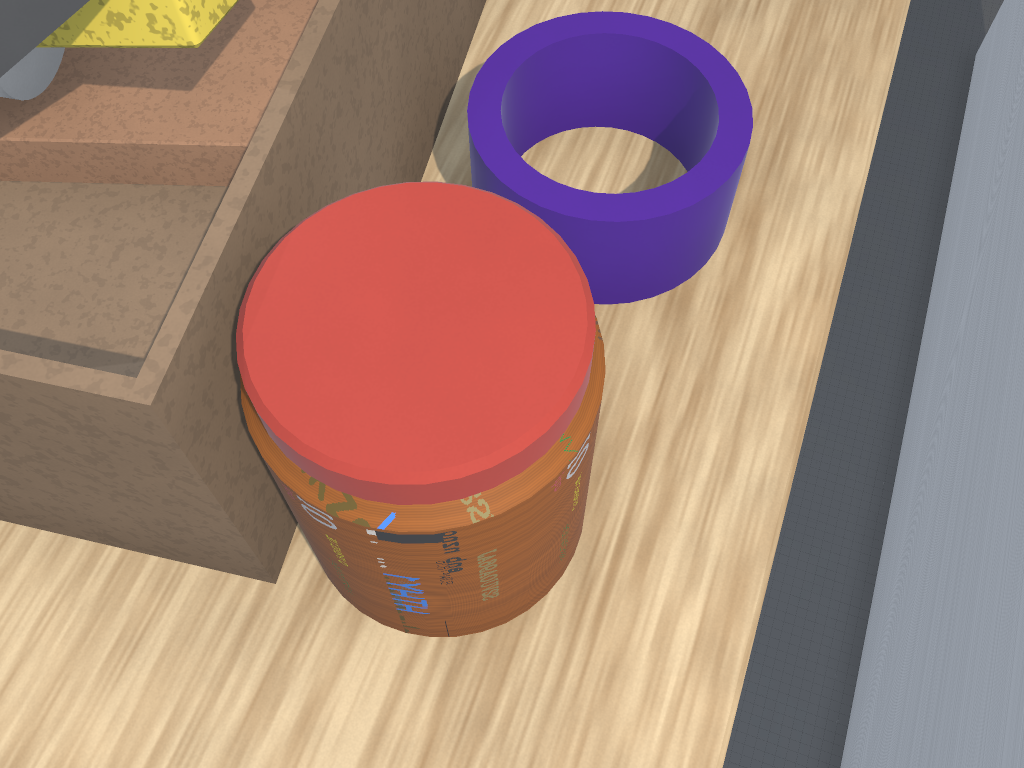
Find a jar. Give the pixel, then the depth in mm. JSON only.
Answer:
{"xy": [427, 400], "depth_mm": 211}

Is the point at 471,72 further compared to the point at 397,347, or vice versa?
the point at 471,72

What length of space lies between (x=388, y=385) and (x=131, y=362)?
0.171 metres

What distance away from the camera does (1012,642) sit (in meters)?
0.716

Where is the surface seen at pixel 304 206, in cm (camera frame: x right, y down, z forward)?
(-5.7, -4.9, 27.0)

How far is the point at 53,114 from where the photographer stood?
0.372m

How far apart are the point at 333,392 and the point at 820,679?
1042mm

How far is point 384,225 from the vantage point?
234 millimetres

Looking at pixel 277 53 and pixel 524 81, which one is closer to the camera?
pixel 524 81

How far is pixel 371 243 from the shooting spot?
0.232 meters

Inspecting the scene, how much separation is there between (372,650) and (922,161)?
1432 millimetres

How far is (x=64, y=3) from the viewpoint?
27.8cm

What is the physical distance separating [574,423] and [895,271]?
129.4 centimetres

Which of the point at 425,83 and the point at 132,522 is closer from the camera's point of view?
the point at 132,522

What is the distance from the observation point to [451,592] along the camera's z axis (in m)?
0.257

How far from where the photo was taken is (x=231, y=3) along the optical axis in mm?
315

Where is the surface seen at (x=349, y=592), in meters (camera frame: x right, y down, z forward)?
(-0.047, 0.060, 0.284)

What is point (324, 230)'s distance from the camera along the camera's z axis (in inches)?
9.20
